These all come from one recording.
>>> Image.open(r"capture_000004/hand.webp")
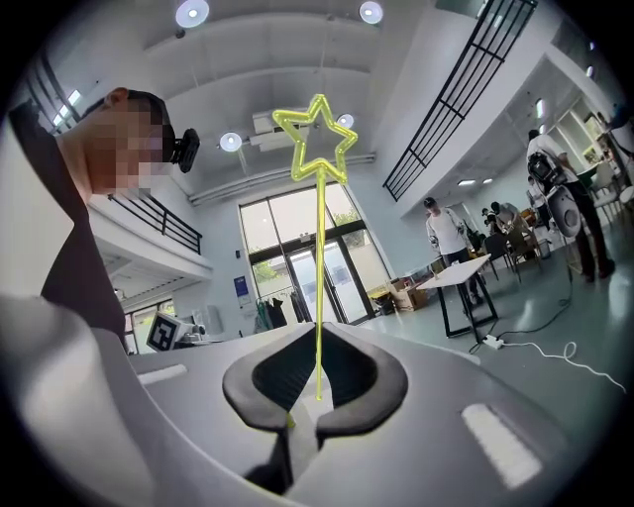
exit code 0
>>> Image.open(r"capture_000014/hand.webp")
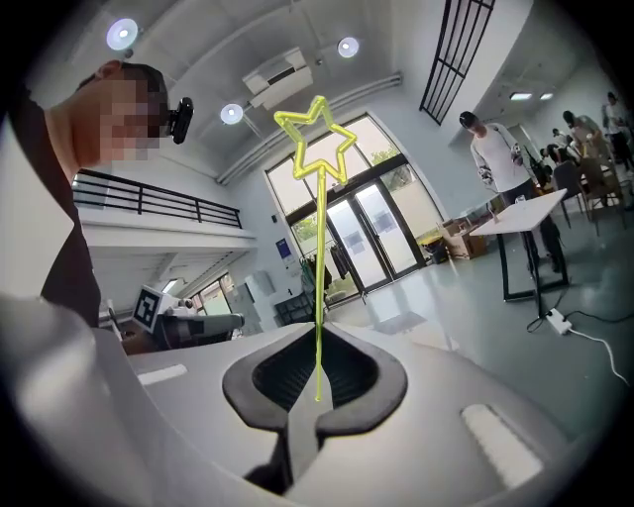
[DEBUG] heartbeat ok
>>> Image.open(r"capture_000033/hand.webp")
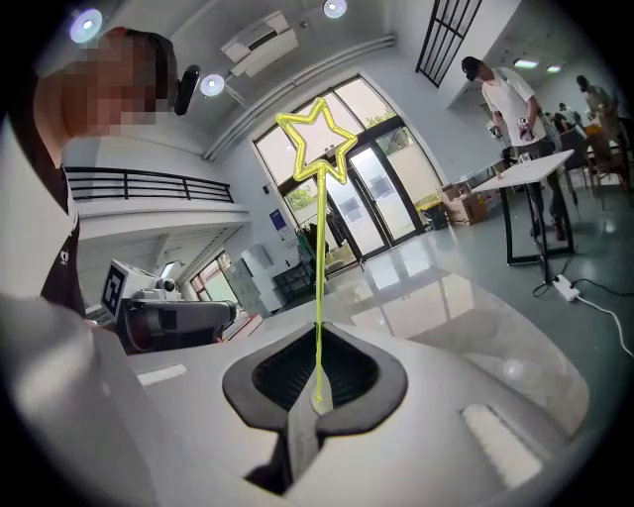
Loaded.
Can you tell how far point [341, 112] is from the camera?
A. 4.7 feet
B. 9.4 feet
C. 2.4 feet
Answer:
B.
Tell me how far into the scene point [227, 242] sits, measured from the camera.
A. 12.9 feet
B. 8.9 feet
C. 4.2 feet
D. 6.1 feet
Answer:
A.
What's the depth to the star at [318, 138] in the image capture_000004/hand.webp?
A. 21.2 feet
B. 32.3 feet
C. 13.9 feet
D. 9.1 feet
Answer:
C.
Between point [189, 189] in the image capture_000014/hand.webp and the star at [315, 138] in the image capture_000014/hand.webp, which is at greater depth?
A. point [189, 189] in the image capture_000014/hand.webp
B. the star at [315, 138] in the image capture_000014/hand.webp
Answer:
B.
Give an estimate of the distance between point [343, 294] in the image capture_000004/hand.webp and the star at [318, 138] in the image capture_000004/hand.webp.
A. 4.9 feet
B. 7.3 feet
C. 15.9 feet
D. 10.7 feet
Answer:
C.
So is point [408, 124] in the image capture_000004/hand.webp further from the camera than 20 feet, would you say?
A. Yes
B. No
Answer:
B.
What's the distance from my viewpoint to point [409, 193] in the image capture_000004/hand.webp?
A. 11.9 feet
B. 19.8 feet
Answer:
A.
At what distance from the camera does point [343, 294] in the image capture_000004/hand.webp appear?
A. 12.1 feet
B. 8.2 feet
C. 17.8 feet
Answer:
A.
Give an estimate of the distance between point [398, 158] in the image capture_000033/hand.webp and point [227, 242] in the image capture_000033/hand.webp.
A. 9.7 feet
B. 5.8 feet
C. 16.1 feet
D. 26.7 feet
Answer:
C.
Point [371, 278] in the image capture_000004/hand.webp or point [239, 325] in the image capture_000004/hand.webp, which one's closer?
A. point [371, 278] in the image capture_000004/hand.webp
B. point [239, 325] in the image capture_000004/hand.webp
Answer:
B.
